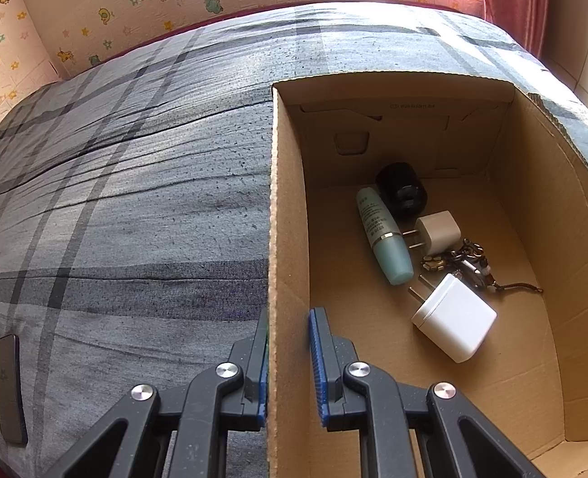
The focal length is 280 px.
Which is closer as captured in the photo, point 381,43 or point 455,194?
point 455,194

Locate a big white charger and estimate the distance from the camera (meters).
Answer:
[453, 323], 0.152 meters

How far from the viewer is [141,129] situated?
0.394 metres

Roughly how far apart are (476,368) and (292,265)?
0.524 feet

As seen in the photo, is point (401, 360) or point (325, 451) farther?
point (401, 360)

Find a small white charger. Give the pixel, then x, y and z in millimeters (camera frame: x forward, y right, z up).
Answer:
[437,233], at (191, 109, 5)

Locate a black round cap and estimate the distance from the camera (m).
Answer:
(401, 190), 0.213 m

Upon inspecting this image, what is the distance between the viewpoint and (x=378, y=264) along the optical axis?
212mm

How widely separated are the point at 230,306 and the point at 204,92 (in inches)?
15.16

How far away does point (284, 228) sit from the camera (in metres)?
0.121

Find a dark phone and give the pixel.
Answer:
(10, 389)

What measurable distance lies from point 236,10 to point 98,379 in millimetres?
1308

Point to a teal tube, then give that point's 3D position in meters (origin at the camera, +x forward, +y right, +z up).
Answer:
[383, 235], at (0.201, 0.067, 0.003)

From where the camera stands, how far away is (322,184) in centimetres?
25.7

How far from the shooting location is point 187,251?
24.6 cm

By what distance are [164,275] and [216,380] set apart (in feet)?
0.621

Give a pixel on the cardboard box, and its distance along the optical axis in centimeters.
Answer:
(286, 212), 12.7 centimeters

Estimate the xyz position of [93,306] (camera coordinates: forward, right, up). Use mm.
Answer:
(225, -205, -68)

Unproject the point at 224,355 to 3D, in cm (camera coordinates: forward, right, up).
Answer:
(19.0, -5.2, -8.6)

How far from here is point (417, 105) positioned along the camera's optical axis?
0.192 meters

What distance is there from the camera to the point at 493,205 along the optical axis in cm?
22.3

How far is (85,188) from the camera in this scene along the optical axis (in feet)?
1.089

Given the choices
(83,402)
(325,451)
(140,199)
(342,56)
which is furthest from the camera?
(342,56)
